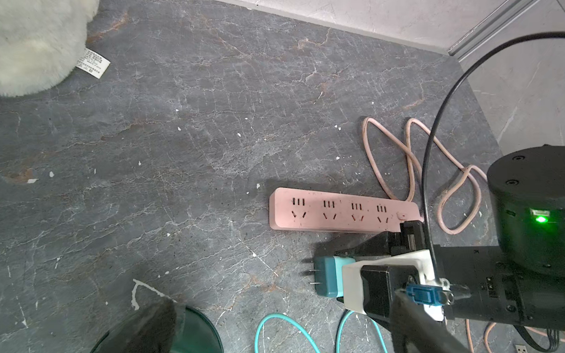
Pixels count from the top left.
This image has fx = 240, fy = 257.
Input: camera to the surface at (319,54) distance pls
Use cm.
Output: Approx. 42.4 cm
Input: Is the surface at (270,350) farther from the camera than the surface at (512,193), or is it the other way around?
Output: The surface at (270,350)
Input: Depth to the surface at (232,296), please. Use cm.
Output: Approx. 24.5 cm
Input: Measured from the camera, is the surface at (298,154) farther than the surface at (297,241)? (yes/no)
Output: Yes
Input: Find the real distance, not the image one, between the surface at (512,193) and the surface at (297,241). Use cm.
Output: Approx. 20.2 cm
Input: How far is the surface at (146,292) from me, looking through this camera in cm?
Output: Approx. 21.9 cm
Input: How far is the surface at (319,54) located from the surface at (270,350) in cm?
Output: Approx. 42.2 cm
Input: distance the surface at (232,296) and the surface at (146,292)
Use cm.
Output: Approx. 8.1 cm
